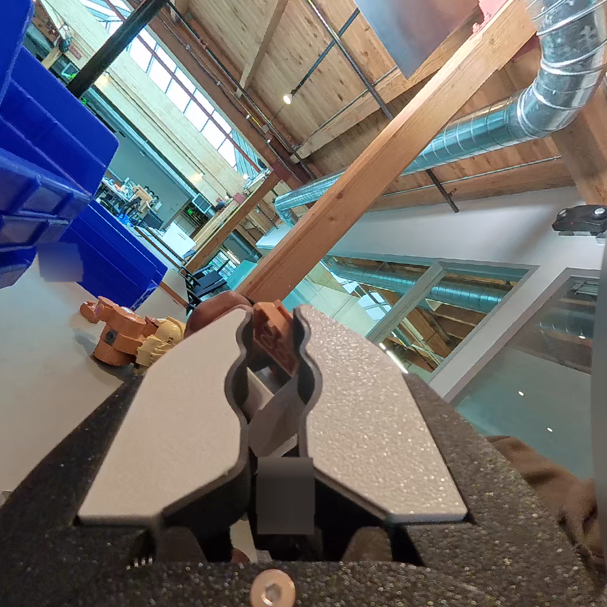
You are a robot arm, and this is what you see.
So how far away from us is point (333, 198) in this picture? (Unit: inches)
Close to 72.0 in.
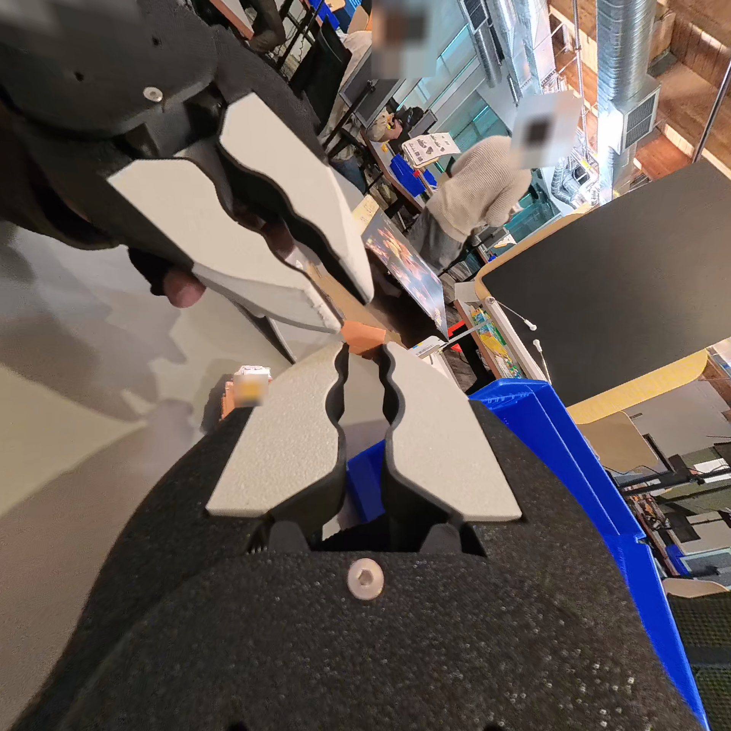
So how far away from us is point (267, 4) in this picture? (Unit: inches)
Close to 106.8 in.
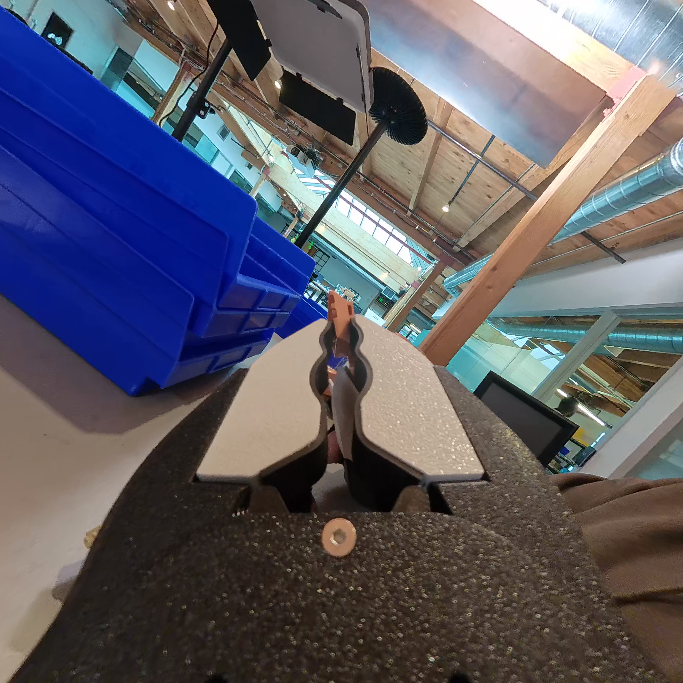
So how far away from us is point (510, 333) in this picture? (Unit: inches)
Close to 185.6 in.
